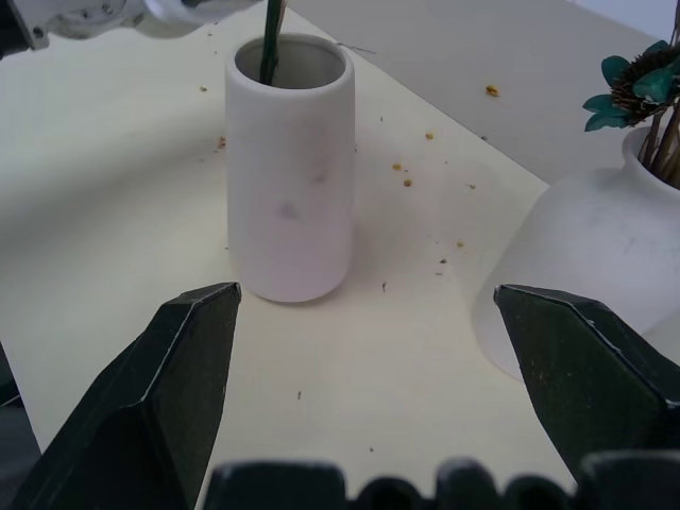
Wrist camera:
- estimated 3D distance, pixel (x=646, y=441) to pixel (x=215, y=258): 264 mm
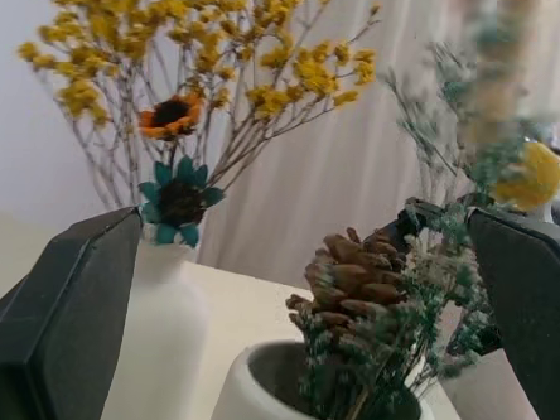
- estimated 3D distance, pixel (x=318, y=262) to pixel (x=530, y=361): 98 mm
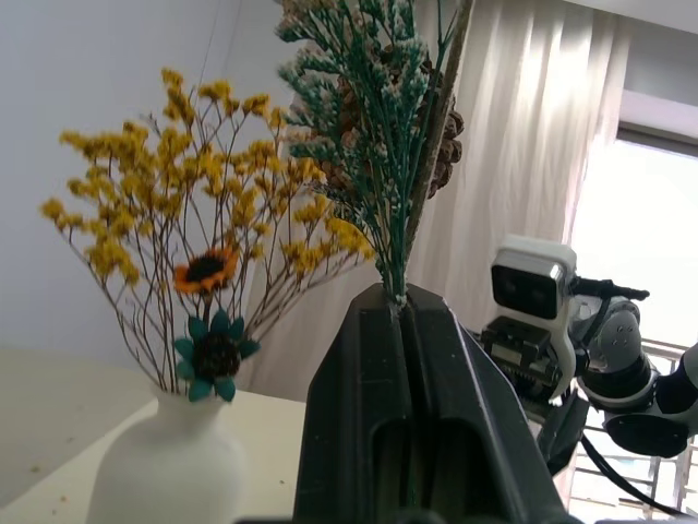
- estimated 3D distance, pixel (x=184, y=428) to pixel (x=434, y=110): 224 mm
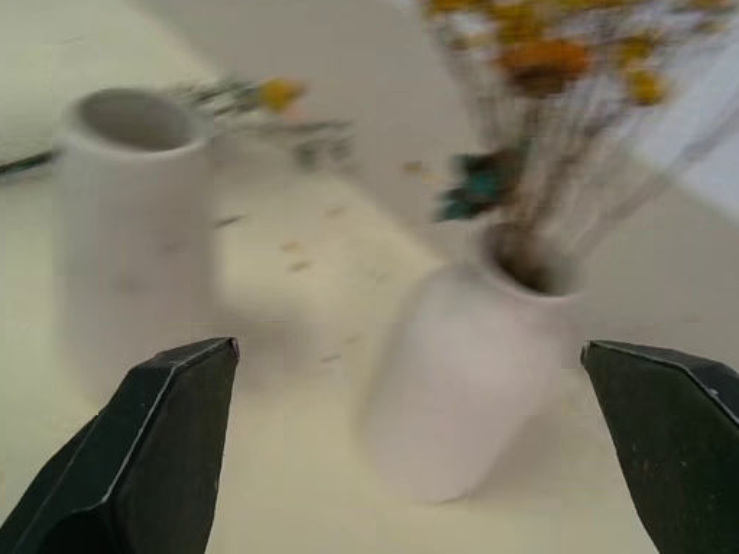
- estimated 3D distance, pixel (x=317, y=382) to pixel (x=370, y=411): 50 mm
